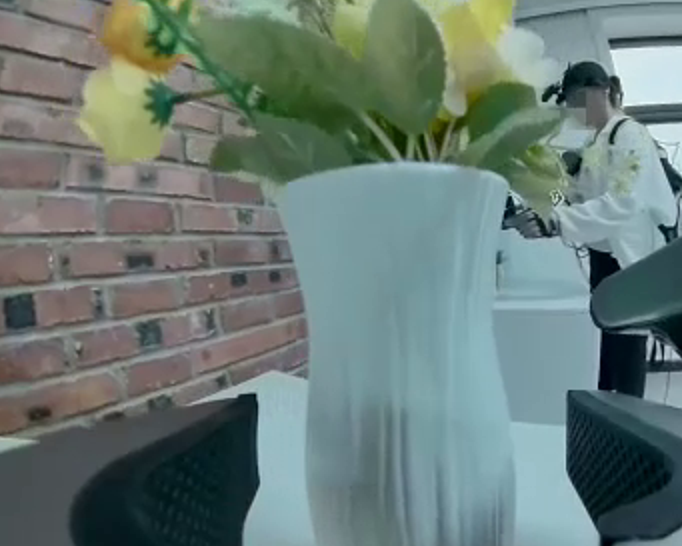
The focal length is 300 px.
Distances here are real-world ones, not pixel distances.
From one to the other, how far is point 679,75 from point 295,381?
10.257 ft

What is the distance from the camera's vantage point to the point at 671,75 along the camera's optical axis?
3.728 ft

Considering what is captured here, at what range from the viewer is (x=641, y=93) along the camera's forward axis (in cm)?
130.5

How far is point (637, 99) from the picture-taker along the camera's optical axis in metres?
1.33

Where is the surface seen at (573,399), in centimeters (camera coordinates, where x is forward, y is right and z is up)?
(6.8, 6.5, -3.8)

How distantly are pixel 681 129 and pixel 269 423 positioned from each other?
9.593 feet

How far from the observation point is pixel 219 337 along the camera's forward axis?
0.55 metres

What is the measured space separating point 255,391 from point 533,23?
2.82 m

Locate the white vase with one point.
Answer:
[385, 431]

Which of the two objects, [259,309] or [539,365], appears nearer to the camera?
[259,309]

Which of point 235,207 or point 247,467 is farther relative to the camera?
point 235,207

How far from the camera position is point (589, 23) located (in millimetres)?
1303

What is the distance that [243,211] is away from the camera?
593mm

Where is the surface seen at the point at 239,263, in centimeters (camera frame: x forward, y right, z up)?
(58.8, -19.5, 1.8)

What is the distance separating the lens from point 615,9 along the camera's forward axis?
113.9 cm

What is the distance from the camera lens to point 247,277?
60.0 centimetres

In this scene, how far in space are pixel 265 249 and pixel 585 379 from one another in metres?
0.95

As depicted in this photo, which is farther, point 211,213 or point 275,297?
point 275,297
